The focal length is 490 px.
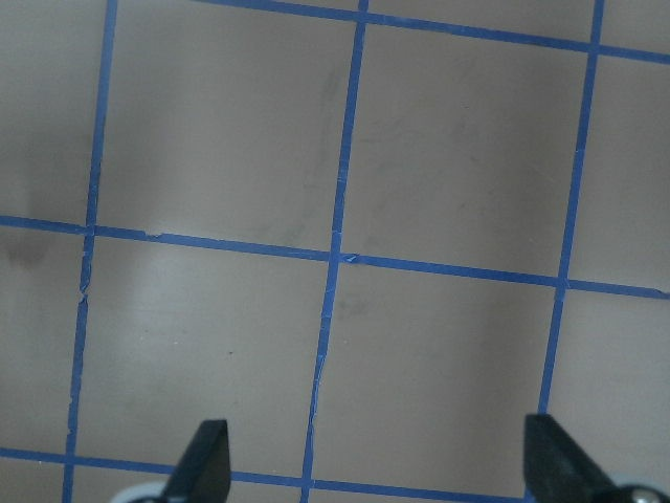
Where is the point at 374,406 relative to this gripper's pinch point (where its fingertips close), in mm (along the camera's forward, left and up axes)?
(344, -27, -101)

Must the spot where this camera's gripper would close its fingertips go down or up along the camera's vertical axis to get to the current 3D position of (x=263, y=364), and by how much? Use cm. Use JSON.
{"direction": "down", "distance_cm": 5.6}

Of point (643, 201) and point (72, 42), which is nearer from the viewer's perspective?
point (72, 42)

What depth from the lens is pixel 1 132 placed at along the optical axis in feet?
1.551

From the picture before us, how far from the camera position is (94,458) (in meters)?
0.497

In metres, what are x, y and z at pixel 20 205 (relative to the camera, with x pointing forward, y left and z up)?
(0.478, 0.312, 0.047)

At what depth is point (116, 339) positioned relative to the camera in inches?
19.29

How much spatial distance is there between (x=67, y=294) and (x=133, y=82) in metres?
0.221

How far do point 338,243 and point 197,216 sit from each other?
0.144 meters

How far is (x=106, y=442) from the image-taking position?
0.497 metres

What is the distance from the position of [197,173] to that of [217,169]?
0.066 ft

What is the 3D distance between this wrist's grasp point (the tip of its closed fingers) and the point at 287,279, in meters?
0.339

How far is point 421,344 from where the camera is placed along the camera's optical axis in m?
0.502

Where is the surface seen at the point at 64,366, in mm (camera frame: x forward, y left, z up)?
(490, 275, -114)

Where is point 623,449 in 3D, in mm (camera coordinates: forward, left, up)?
(517, -307, -209)

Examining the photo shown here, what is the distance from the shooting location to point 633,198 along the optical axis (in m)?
0.500

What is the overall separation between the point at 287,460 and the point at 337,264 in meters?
0.211

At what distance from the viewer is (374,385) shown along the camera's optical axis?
1.650 feet

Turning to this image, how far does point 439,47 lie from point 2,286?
0.496 m

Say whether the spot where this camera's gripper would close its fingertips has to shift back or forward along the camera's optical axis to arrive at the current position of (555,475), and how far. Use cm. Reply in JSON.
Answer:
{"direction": "back", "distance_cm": 3.6}

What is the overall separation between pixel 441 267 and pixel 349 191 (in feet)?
0.401

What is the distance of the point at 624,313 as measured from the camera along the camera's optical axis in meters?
0.508

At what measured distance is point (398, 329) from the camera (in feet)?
1.641
